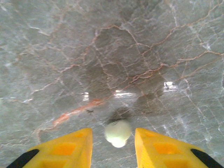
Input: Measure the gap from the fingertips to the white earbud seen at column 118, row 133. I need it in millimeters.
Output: 7 mm
